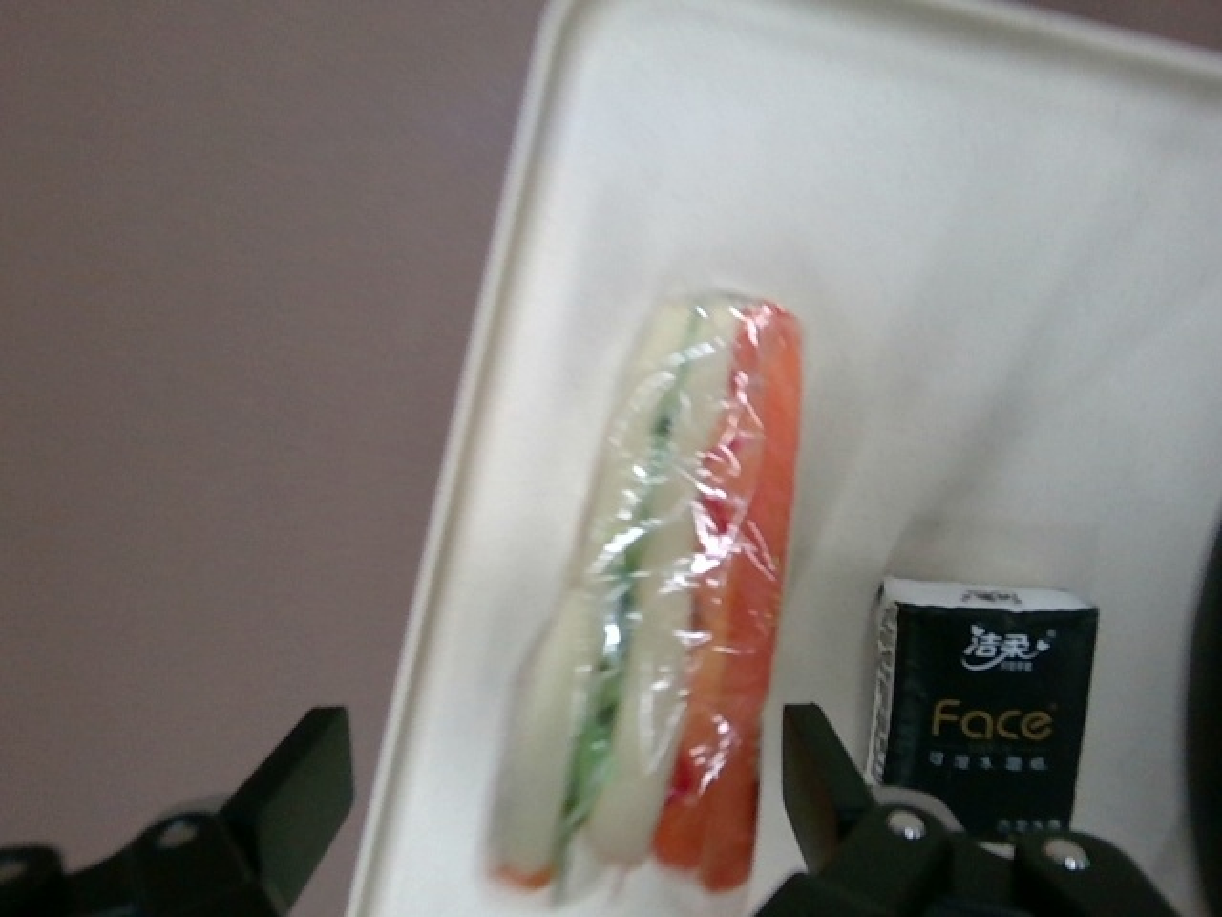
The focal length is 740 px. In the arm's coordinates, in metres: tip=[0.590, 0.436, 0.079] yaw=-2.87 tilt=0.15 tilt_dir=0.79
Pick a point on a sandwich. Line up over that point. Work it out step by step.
Sandwich: at (667, 614)
Spot straight below the gripper: (601, 635)
Offset right in the picture ~ 0.018 m
Offset up in the picture ~ 0.008 m
Picture right, in the arm's axes = (cos(yaw), sin(yaw)) = (cos(-2.87), sin(-2.87)) = (-0.963, -0.268)
Picture up, in the arm's axes = (-sin(yaw), cos(yaw)) = (0.268, -0.963)
Move = offset right * picture right + offset up * picture up = 0.018 * (-0.963, -0.268) + 0.008 * (0.268, -0.963) = (-0.015, -0.013) m
Target = tip + move = (0.590, 0.436) + (-0.015, -0.013) = (0.575, 0.423) m
Length of the move = sqrt((-0.015)**2 + (-0.013)**2) = 0.01985 m
Lined up already (within 0.02 m)? 0.01985 < 0.02, so yes
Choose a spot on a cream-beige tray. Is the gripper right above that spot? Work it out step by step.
Cream-beige tray: at (993, 247)
Spot straight below the gripper: (601, 635)
Offset right in the picture ~ 0.104 m
Offset up in the picture ~ 0.098 m
Picture right, in the arm's axes = (cos(yaw), sin(yaw)) = (cos(-2.87), sin(-2.87)) = (-0.963, -0.268)
Picture up, in the arm's axes = (-sin(yaw), cos(yaw)) = (0.268, -0.963)
Move = offset right * picture right + offset up * picture up = 0.104 * (-0.963, -0.268) + 0.098 * (0.268, -0.963) = (-0.074, -0.122) m
Target = tip + move = (0.590, 0.436) + (-0.074, -0.122) = (0.516, 0.314) m
Length of the move = sqrt((-0.074)**2 + (-0.122)**2) = 0.143 m
Lined up (within 0.02 m)? 0.143 >= 0.02, so no
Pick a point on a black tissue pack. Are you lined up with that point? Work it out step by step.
Black tissue pack: at (984, 709)
Spot straight below the gripper: (601, 635)
Offset right in the picture ~ 0.101 m
Offset up in the picture ~ -0.024 m
Picture right, in the arm's axes = (cos(yaw), sin(yaw)) = (cos(-2.87), sin(-2.87)) = (-0.963, -0.268)
Picture up, in the arm's axes = (-sin(yaw), cos(yaw)) = (0.268, -0.963)
Move = offset right * picture right + offset up * picture up = 0.101 * (-0.963, -0.268) + (-0.024) * (0.268, -0.963) = (-0.104, -0.004) m
Target = tip + move = (0.590, 0.436) + (-0.104, -0.004) = (0.486, 0.432) m
Length of the move = sqrt((-0.104)**2 + (-0.004)**2) = 0.104 m
Lined up (within 0.02 m)? 0.104 >= 0.02, so no
